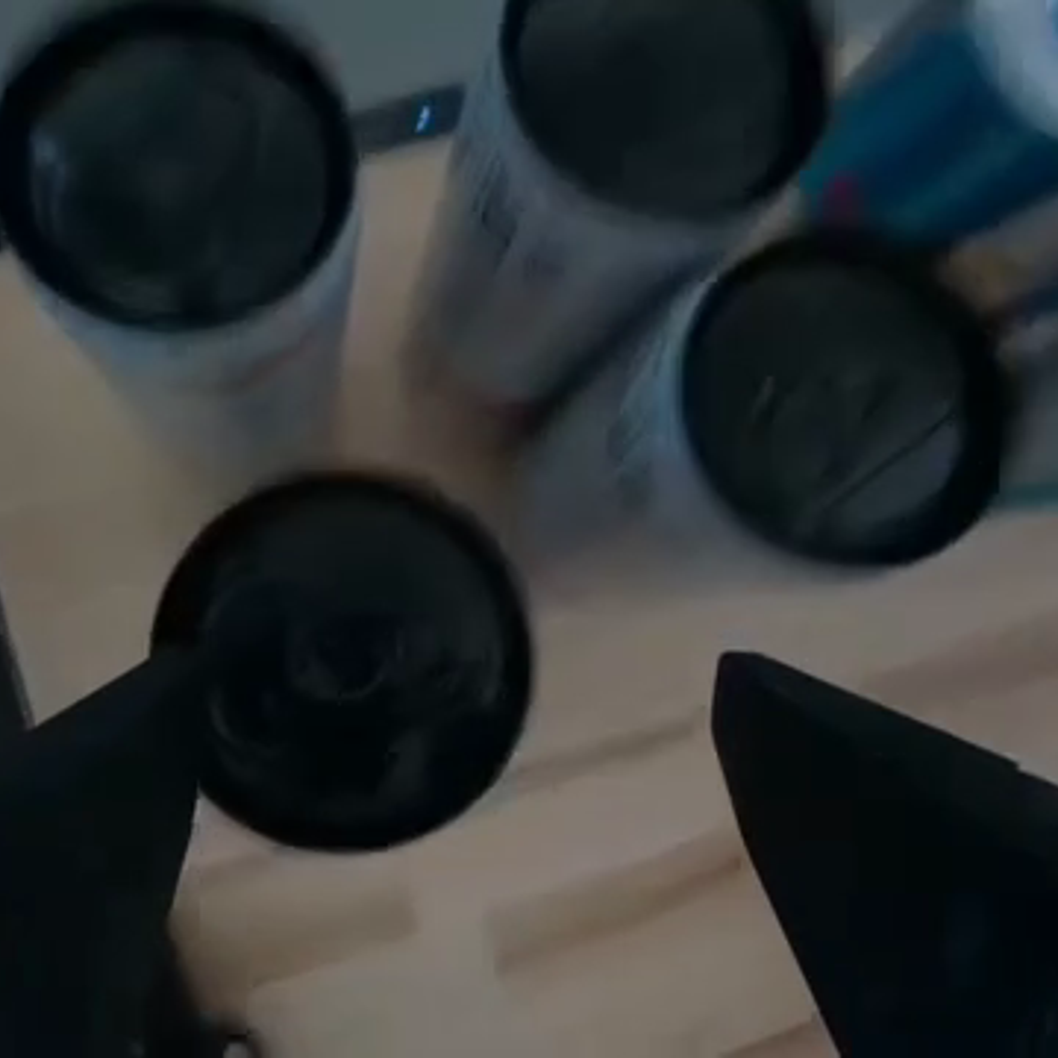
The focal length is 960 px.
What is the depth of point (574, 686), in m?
0.44
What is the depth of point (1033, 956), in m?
0.06
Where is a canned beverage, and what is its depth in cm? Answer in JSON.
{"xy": [168, 148], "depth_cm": 14.1}
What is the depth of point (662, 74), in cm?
14.9
